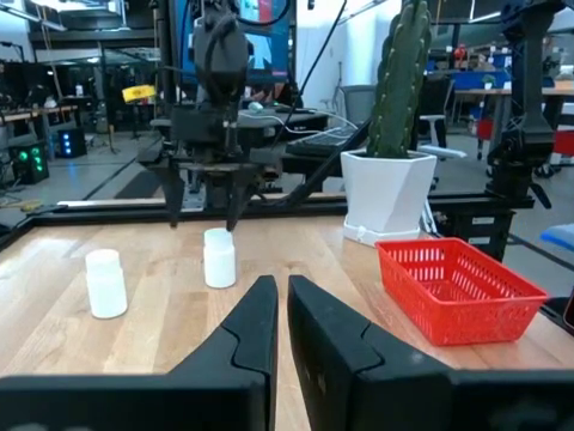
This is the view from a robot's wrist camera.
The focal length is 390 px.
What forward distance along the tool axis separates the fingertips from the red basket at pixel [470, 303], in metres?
0.216 m

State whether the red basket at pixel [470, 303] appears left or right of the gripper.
right

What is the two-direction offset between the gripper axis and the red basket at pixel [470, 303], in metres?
right: 0.202 m / down: 0.142 m

